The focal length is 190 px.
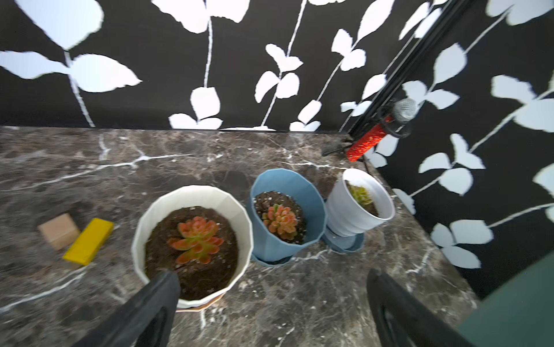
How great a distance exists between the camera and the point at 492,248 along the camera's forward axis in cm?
55.8

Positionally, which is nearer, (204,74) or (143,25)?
(143,25)

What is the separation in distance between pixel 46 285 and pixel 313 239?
1.200 ft

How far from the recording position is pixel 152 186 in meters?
0.38

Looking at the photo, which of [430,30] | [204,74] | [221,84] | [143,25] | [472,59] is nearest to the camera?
[143,25]

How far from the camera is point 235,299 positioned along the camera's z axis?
1.051 feet

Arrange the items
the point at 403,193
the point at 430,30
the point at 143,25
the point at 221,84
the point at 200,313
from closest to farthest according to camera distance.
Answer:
the point at 200,313
the point at 143,25
the point at 221,84
the point at 430,30
the point at 403,193

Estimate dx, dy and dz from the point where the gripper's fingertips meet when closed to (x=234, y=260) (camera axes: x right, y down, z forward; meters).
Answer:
(-0.054, 0.073, 0.184)

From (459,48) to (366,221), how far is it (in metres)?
0.61

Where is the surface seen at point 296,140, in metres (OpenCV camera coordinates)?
(0.085, -0.089, 0.671)

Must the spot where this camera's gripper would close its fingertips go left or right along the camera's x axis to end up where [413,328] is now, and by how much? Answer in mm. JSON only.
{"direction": "right", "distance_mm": 48}

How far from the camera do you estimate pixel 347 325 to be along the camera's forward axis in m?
0.36

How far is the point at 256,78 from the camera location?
515 millimetres

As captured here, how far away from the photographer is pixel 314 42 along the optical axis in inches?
19.86

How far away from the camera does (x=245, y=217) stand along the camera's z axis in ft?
0.91

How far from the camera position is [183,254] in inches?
9.59

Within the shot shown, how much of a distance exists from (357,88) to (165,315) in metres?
0.79

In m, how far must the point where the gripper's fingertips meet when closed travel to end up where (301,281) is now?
0.33

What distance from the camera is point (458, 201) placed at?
614mm

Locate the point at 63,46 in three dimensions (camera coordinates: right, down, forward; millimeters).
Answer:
(-352, -192, 326)

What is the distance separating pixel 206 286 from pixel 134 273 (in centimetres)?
13.5

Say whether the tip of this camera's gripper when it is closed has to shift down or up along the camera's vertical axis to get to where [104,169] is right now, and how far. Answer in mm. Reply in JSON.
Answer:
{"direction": "up", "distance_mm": 48}

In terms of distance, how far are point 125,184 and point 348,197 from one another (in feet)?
1.43

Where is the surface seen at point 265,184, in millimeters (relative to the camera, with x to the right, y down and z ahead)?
(-12, 28, 371)

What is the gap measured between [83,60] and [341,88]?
26.21 inches

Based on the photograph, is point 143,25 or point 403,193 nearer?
point 143,25

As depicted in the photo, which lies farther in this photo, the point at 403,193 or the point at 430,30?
the point at 403,193
